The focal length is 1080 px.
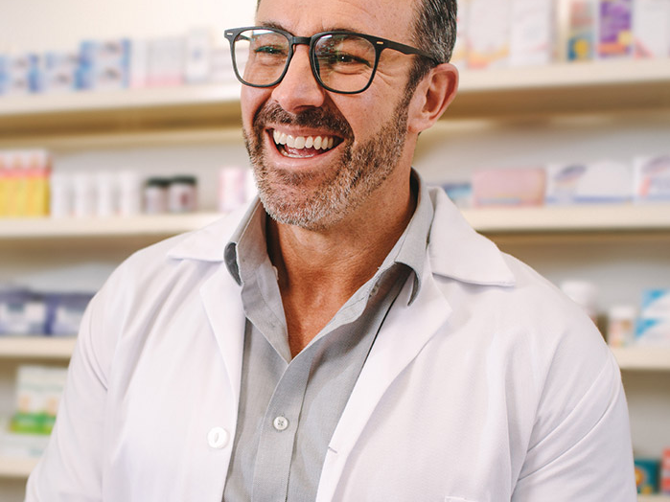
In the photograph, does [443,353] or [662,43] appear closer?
[443,353]

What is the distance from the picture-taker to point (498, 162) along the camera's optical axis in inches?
117

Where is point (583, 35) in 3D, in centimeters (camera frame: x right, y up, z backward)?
(59, 52, -274)

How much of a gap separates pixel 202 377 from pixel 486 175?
4.30 ft

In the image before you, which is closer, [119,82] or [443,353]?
[443,353]

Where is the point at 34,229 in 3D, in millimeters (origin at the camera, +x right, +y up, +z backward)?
(-826, 62, -2916)

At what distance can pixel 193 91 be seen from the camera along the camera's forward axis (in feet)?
9.37

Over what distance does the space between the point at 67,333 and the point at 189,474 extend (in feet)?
5.06

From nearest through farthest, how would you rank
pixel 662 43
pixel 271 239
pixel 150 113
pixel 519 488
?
pixel 519 488, pixel 271 239, pixel 662 43, pixel 150 113

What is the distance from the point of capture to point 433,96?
1819 millimetres

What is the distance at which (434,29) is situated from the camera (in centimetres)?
175

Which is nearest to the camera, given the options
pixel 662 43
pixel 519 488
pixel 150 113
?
pixel 519 488

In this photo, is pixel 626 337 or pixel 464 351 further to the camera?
pixel 626 337

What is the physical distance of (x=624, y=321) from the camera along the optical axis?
8.72ft

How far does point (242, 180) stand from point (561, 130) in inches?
33.5

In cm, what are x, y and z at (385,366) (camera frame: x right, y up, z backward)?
(7, -16, -151)

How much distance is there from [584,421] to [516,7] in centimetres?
148

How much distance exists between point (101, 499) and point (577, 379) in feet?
2.36

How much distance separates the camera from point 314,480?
1460 mm

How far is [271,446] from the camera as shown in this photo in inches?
58.2

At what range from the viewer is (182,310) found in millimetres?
1668

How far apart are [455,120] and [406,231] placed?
1.40 metres

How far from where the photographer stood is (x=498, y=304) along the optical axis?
158 centimetres
